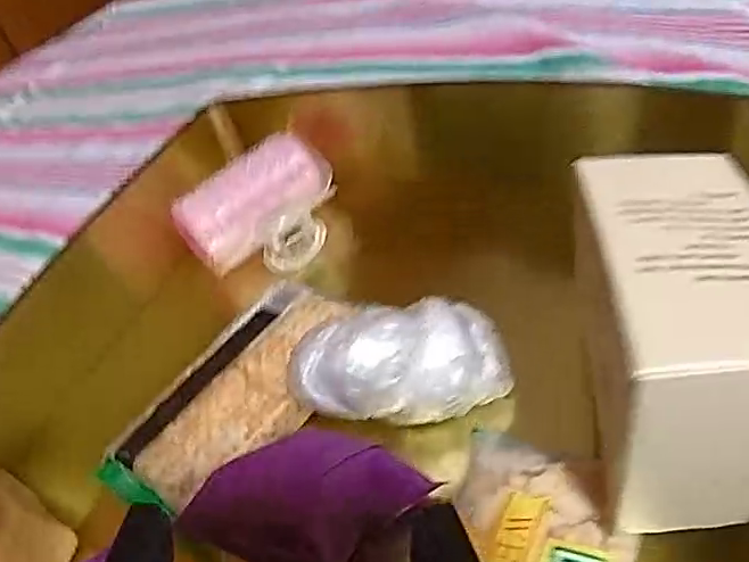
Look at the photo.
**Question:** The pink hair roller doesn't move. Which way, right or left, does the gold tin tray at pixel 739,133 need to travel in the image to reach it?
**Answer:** left

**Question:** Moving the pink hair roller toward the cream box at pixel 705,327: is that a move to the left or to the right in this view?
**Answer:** right

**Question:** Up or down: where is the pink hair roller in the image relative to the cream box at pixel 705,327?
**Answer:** up

